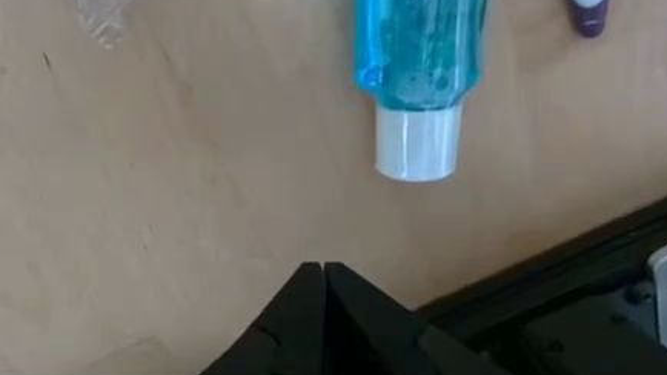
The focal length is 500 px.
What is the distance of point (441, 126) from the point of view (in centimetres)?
12.7

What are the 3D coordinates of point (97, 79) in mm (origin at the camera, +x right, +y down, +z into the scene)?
(-59, -27, 118)

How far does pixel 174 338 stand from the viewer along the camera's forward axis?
0.157 meters

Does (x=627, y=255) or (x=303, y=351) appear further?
(x=627, y=255)

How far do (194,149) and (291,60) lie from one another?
35 millimetres

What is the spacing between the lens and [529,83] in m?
0.153

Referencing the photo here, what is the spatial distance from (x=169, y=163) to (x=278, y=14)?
0.049 meters

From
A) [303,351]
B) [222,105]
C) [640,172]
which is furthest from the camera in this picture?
[640,172]

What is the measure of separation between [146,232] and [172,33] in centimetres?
5.7

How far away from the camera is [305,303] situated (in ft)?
0.267

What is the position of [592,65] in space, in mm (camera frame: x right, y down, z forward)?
(75, -36, 156)

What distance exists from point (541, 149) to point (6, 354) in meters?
0.180

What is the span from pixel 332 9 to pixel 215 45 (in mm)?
31

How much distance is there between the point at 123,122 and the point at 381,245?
0.287 ft

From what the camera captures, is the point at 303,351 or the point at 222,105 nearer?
the point at 303,351

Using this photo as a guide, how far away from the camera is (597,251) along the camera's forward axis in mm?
176

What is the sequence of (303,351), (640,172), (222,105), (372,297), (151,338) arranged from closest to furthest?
(303,351), (372,297), (222,105), (151,338), (640,172)

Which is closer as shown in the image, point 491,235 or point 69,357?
point 69,357

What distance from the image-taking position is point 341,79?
0.447ft

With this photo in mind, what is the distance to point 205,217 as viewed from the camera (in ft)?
0.466

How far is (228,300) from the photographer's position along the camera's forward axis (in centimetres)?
15.6

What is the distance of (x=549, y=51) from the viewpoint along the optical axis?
0.493ft

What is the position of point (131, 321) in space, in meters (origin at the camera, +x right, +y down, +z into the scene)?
(-0.064, 0.043, 0.150)
